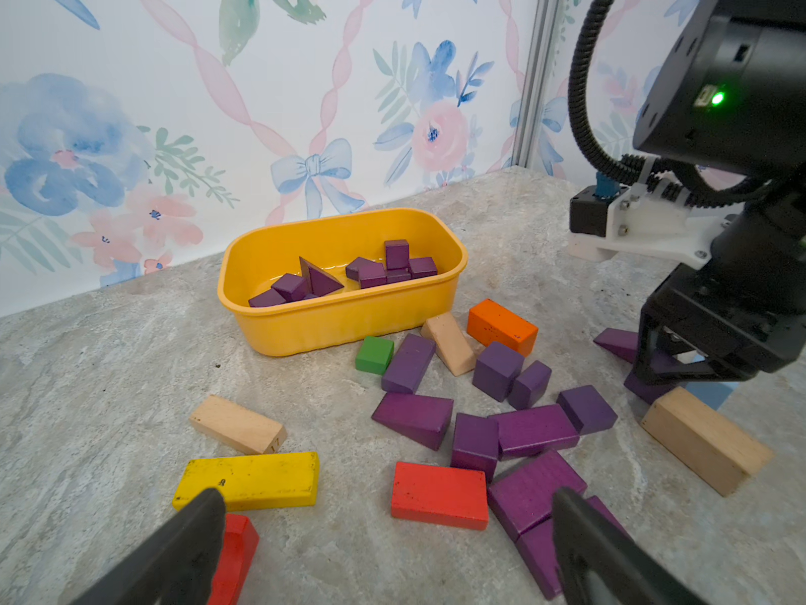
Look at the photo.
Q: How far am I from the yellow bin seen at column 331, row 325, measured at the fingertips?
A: 228 millimetres
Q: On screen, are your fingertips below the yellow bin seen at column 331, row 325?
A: yes
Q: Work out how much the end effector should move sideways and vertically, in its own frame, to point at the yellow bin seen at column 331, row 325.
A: left 54 millimetres and down 68 millimetres
